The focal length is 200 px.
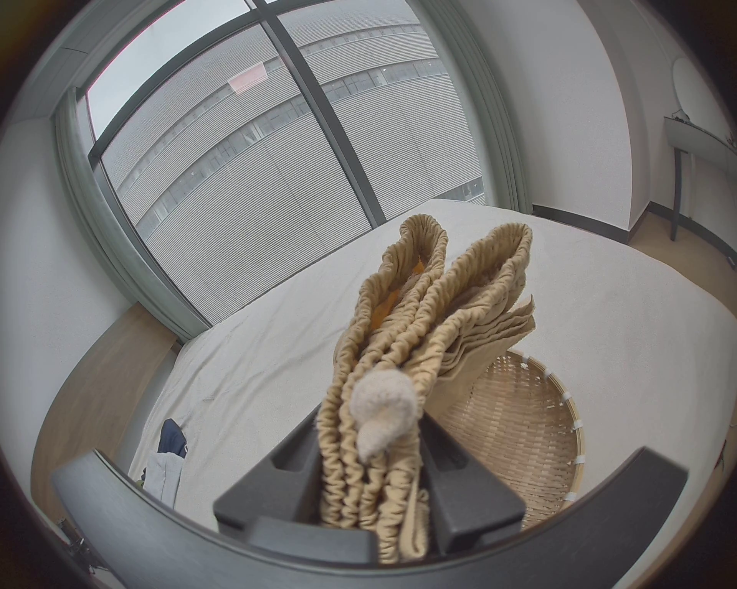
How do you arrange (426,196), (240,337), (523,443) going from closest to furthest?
(523,443) → (240,337) → (426,196)

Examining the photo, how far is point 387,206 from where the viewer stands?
1099 mm

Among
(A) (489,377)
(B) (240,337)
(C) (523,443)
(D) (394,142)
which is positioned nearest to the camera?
(C) (523,443)

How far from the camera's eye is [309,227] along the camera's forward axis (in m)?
1.118

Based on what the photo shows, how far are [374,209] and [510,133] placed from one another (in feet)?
3.424

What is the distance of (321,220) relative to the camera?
112.1 cm

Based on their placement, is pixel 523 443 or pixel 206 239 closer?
pixel 523 443

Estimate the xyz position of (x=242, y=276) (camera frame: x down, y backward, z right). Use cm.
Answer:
(-12.5, -112.6, -78.8)

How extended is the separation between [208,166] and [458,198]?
1.540 m

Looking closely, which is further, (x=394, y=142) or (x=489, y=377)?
(x=394, y=142)

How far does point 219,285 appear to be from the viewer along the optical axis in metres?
1.109

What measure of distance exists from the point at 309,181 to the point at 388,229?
21.16 inches

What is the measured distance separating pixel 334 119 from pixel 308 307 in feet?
3.092

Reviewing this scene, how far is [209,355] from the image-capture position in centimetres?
79.3

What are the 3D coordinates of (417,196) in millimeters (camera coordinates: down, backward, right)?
(-596, -1107, 296)

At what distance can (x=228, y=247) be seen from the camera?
1.037m

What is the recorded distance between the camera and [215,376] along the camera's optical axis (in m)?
0.616

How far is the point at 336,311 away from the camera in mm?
606

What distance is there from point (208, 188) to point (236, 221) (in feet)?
0.898

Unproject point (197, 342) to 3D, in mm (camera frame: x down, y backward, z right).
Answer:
(302, -1035, -1104)

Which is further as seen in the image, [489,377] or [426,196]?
[426,196]

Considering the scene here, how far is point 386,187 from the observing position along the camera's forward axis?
3.442 feet

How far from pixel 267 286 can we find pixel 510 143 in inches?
71.57
